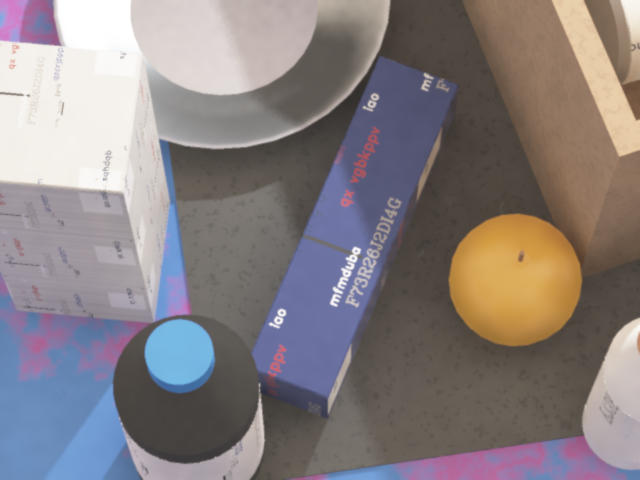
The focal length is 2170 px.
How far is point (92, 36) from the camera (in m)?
1.176
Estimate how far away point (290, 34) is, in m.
1.188
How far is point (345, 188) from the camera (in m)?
1.119
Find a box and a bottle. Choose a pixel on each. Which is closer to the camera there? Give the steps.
Box: pixel (353, 236), depth ≈ 111.0 cm
Bottle: pixel (190, 401), depth ≈ 97.4 cm
Compare the depths: 97.4 < 111.0
Answer: bottle
